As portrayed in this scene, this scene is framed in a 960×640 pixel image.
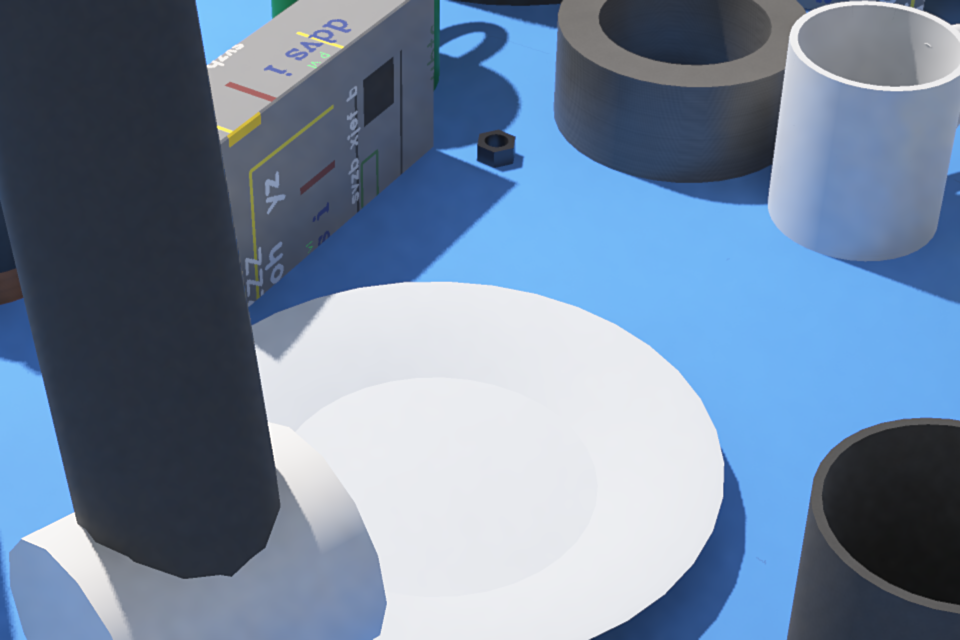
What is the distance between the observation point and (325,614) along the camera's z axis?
0.51m

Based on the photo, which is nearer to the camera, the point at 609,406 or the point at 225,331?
the point at 225,331

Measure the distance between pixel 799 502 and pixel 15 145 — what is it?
1.153 feet

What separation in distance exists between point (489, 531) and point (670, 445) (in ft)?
0.24

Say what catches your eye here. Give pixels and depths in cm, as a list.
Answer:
- box (319, 122): 77.6 cm

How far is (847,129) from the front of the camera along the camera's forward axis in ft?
2.54

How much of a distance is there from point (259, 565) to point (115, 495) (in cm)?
4.3

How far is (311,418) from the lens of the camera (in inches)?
28.28

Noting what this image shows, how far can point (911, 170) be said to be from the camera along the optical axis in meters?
0.79

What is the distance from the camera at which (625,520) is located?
67.2 centimetres

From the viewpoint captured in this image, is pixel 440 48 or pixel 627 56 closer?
pixel 627 56

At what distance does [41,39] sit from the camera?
0.42m

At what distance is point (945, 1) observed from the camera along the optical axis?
987 mm

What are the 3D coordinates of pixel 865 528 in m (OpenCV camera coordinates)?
(0.116, 0.062, 0.592)

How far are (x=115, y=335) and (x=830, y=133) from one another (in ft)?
1.32

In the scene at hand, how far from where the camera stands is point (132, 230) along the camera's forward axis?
0.44m

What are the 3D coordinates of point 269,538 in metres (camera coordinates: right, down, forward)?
(-0.053, 0.055, 0.501)

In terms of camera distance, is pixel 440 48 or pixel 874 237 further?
pixel 440 48
